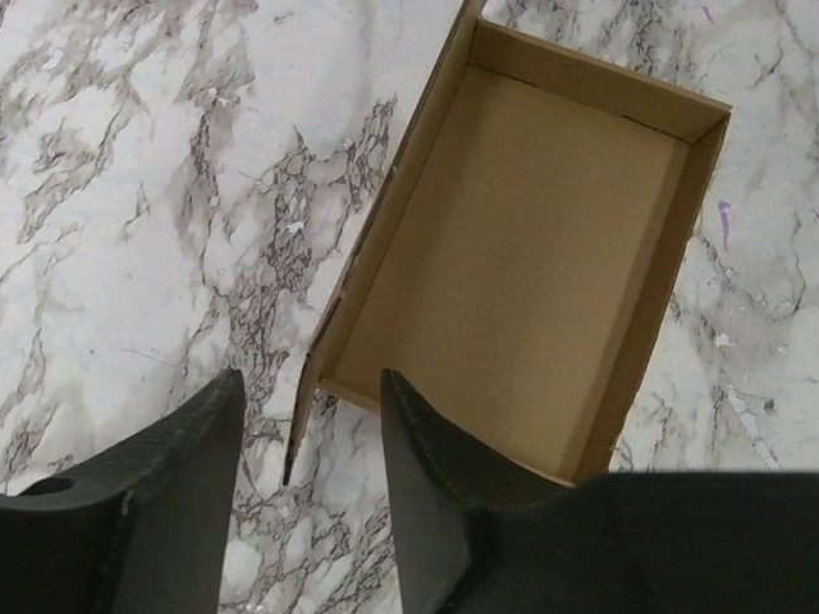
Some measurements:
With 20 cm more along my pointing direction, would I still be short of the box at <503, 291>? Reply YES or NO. NO
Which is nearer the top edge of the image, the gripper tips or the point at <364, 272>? The point at <364, 272>
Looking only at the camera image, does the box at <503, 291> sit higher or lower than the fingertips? Higher
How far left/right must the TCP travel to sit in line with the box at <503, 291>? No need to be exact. Right: 9 cm
